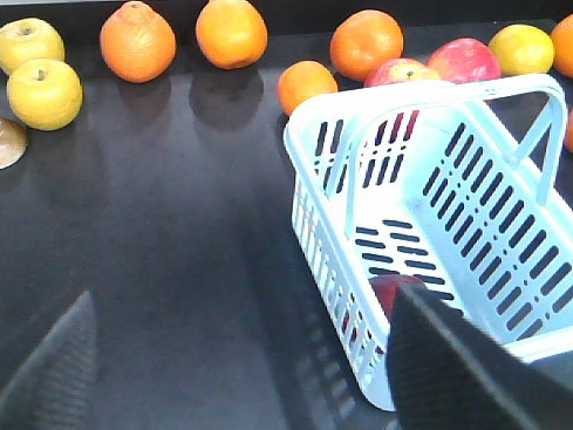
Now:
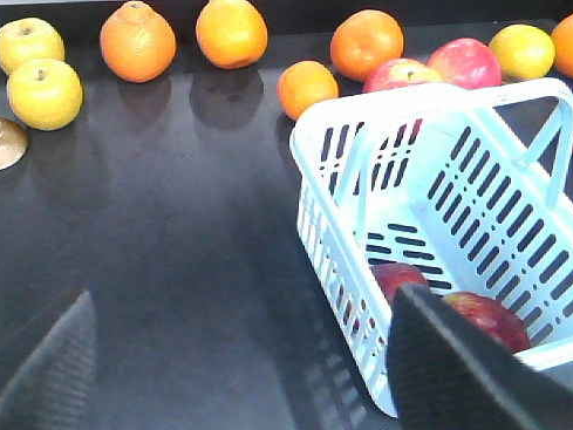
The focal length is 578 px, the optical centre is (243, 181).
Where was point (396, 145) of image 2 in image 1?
[391, 141]
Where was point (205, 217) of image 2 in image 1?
[205, 217]
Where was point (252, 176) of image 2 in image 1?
[252, 176]
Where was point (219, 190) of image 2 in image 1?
[219, 190]
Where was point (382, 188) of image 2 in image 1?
[378, 183]
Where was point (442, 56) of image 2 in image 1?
[442, 56]
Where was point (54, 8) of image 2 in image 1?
[54, 9]
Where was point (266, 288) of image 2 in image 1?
[266, 288]
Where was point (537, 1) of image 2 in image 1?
[537, 1]
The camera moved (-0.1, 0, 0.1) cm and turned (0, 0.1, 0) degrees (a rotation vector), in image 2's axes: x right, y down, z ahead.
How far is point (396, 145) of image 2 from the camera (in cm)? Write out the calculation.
In image 1: (391, 141)
Lens distortion: small
Corrected for the turn = (391, 141) rotated by (0, -0.1, 0) degrees = (390, 141)
Disparity in x = 390 − 396 = -6 px, too small to triangulate
Estimated depth ≈ 61.9 cm
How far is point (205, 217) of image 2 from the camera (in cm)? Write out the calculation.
In image 1: (205, 217)
Lens distortion: small
Corrected for the turn = (205, 217) rotated by (0, -0.1, 0) degrees = (204, 217)
Disparity in x = 204 − 205 = -1 px, too small to triangulate
Estimated depth ≈ 61.3 cm
